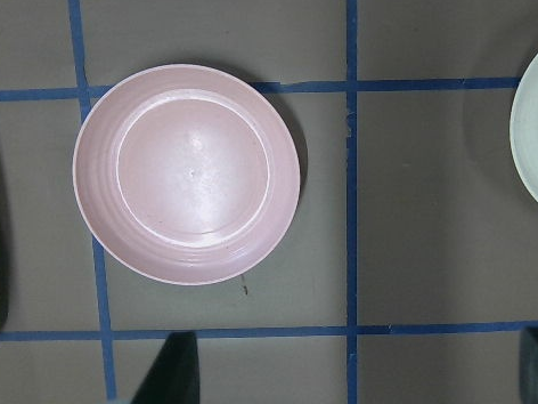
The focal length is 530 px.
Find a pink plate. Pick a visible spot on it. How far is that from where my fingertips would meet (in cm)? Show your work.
Where the fingertips would meet: at (355, 339), depth: about 16.0 cm
Pink plate: at (186, 174), depth: about 49.4 cm
Forward = object depth - fingertip depth = 49.4 - 16.0 = 33.4 cm
Right of the fingertips: about -13.3 cm
Down from the fingertips: about -3.4 cm
Total distance = sqrt(forward^2 + right^2 + down^2) = sqrt(33.4^2 + (-13.3)^2 + (-3.4)^2) = 36.1 cm
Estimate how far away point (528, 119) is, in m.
0.480
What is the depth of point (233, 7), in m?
0.467
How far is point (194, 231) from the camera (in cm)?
50.4
